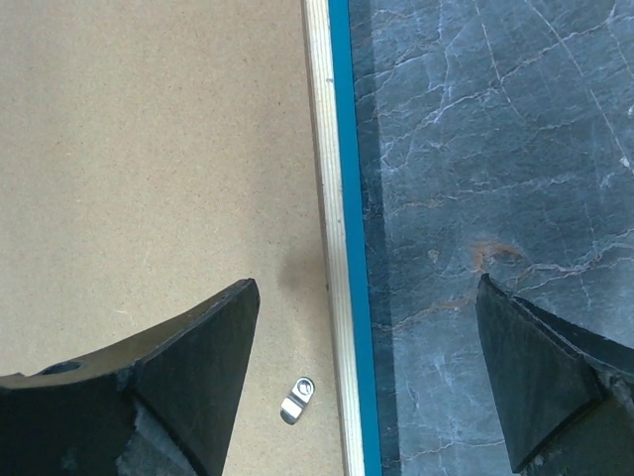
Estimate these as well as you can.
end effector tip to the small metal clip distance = 71 mm
